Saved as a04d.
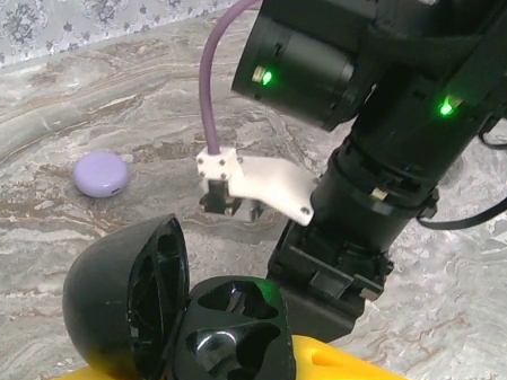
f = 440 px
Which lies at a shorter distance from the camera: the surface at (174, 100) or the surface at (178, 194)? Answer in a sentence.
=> That would be the surface at (178, 194).
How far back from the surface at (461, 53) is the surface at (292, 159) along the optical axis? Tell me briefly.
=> Something like 30.7 cm.
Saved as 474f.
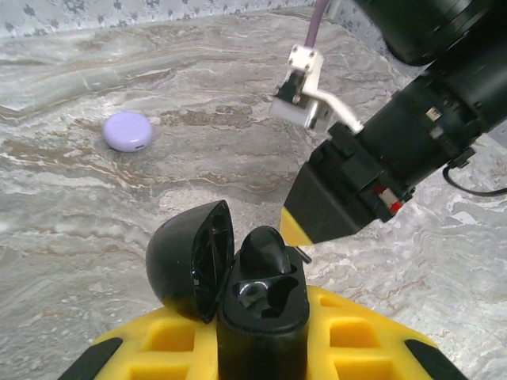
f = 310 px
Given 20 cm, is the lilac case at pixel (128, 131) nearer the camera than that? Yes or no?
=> No.
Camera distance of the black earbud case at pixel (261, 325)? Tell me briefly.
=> About 6.1 cm from the camera.
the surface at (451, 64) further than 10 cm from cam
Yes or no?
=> Yes.
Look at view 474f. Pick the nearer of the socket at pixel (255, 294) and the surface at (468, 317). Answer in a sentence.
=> Pretty sure it's the socket at pixel (255, 294).
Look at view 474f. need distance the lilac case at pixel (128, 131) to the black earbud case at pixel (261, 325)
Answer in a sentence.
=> It's about 30.1 cm.
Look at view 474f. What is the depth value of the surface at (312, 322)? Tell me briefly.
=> Roughly 6.8 cm.
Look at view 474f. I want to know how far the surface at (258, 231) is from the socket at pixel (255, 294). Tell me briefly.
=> ~2.0 cm
